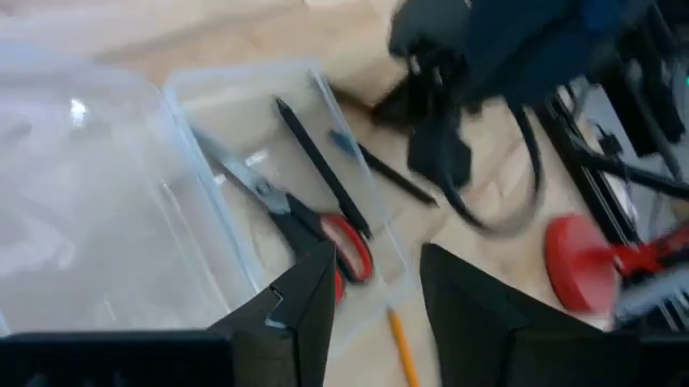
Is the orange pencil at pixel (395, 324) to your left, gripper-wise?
No.
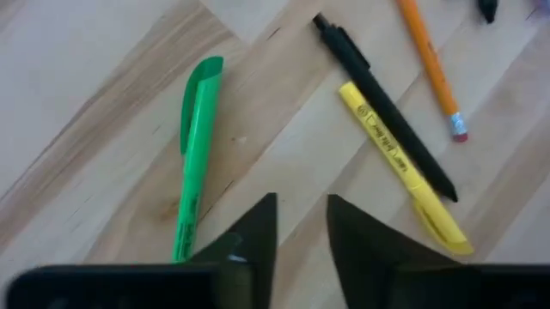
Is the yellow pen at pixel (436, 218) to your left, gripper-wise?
No.
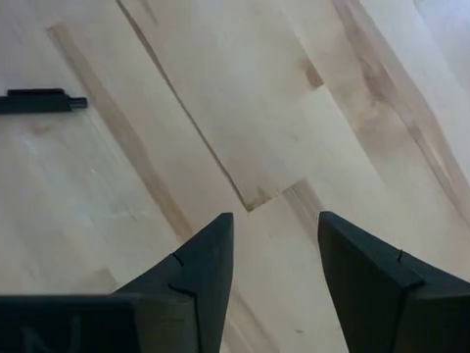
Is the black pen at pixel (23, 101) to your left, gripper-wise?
Yes.
